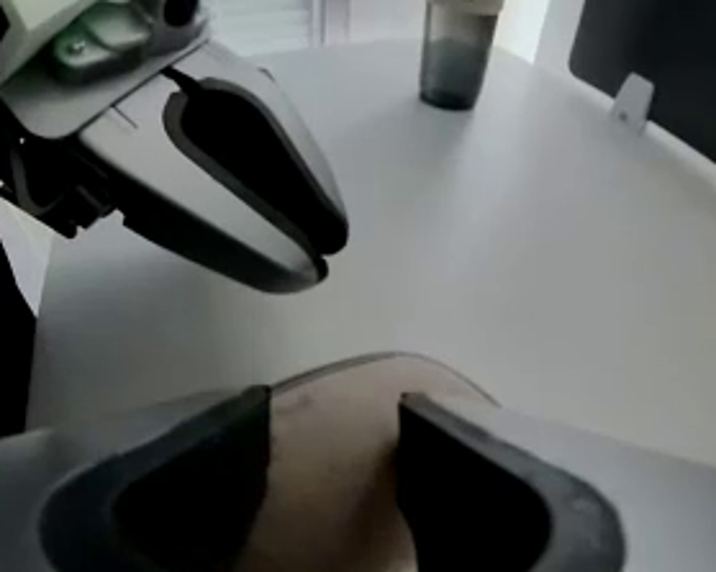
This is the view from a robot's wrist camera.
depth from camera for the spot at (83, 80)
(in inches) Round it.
Estimated at 4 in.
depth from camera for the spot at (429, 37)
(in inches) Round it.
Somewhere near 13 in.
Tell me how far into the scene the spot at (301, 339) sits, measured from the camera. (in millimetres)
Depth: 211 mm.
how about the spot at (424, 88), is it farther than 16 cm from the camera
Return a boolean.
True
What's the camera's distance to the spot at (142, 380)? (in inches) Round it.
Around 7 in.
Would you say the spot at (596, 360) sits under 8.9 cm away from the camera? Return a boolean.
False
